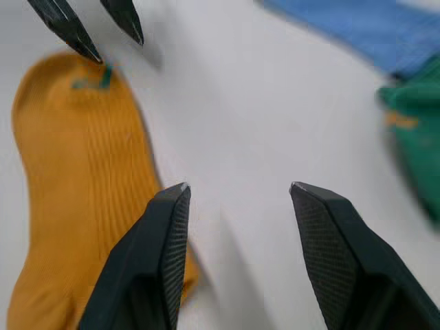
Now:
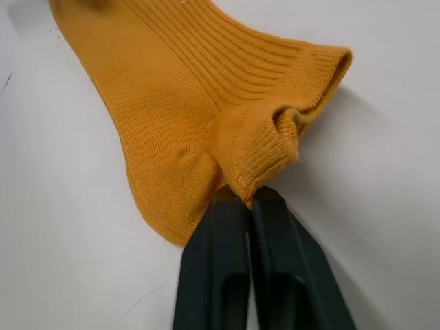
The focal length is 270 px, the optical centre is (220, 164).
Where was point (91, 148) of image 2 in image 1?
[9, 257]
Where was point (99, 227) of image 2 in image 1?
out of view
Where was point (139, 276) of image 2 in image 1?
out of view
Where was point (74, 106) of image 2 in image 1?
[12, 205]
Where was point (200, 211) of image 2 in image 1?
out of view
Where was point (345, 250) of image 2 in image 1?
out of view
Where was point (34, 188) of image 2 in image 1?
out of view
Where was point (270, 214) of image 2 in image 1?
on the gripper
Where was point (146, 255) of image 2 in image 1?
out of view
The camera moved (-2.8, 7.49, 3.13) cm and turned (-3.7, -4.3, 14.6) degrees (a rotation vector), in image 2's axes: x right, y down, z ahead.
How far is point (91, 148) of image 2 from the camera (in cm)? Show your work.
In image 1: (9, 257)
Lens distortion: small
Corrected for the turn = (9, 257) rotated by (3.7, 4.3, -14.6) degrees = (70, 278)
Parallax in y = 278 - 148 = 130 px
Pixels from centre = 278 - 164 = 114 px
Depth = (focal length * move down - pixels from centre * move ahead) / parallax = (270 * 7.49 - 114 * 3.13) / 130 = (2022.3 - 356.82) / 130 = 1665.48 / 130 = 12.8 cm
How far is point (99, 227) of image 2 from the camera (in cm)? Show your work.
In image 1: out of view, so can't triangulate
Depth ~ 11.0 cm
